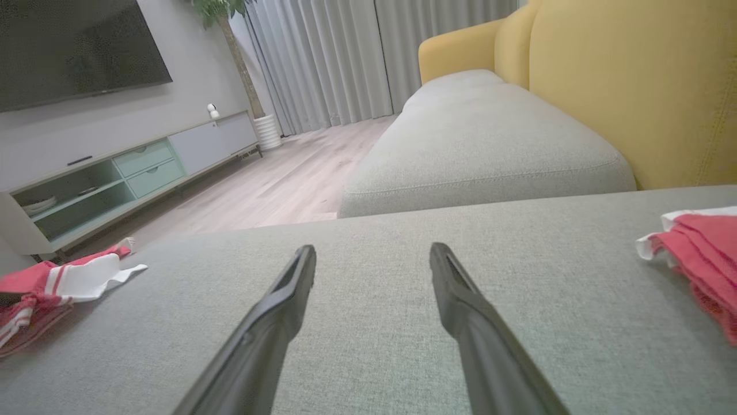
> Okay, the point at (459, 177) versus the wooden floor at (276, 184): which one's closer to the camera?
point at (459, 177)
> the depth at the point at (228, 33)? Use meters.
2.95
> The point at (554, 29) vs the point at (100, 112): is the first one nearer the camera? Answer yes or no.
yes
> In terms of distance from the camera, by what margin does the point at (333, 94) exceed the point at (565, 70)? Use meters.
2.89
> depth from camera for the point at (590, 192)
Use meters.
0.47
